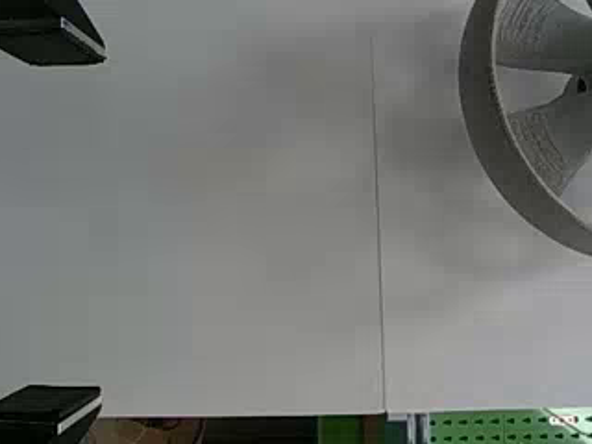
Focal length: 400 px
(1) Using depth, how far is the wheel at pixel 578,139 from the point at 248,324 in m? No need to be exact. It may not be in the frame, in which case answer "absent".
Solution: 0.33 metres.
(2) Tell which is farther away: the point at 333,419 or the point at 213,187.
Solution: The point at 333,419.
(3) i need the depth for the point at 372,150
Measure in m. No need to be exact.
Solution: 0.42 metres.
